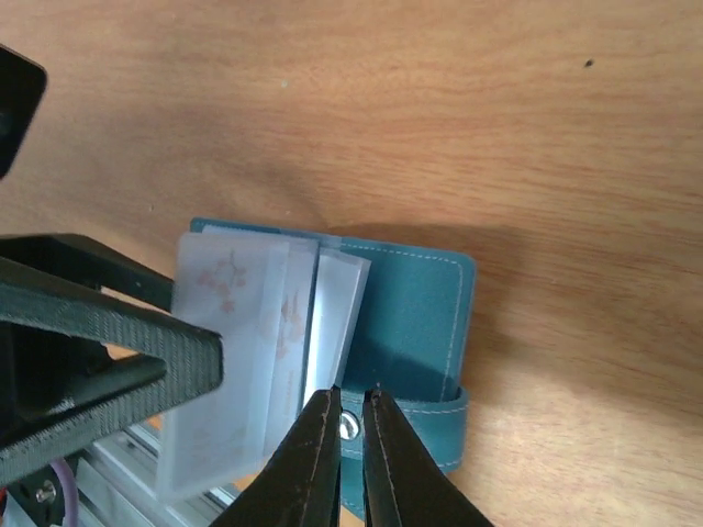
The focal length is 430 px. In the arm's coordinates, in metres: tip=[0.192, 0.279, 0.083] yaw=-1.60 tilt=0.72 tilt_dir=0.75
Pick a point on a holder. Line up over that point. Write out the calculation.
Holder: at (417, 318)
Spot straight below the gripper: (433, 371)
Gap right in the picture ~ -0.005 m
Gap up in the picture ~ 0.016 m
Picture right, in the arm's axes = (cos(yaw), sin(yaw)) = (cos(-1.60), sin(-1.60)) = (-0.029, -1.000)
Picture up, in the arm's axes = (-sin(yaw), cos(yaw)) = (1.000, -0.029)
Move = gap right * picture right + gap up * picture up = -0.005 * (-0.029, -1.000) + 0.016 * (1.000, -0.029) = (0.016, 0.005) m
Target = tip + move = (0.192, 0.279) + (0.016, 0.005) = (0.208, 0.284) m
Distance to move = sqrt(0.016**2 + 0.005**2) = 0.017 m
Already lined up (within 0.02 m)? 0.017 < 0.02, so yes
